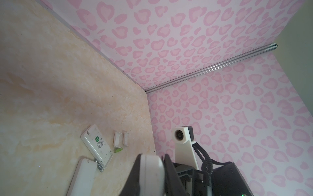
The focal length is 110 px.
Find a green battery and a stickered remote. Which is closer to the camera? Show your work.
Green battery: at (118, 149), depth ≈ 42.4 cm
Stickered remote: at (97, 147), depth ≈ 33.1 cm
Compare the depths: 33.1 < 42.4
Closer: stickered remote
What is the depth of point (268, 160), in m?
0.637
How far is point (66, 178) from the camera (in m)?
0.253
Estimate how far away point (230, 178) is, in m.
0.219
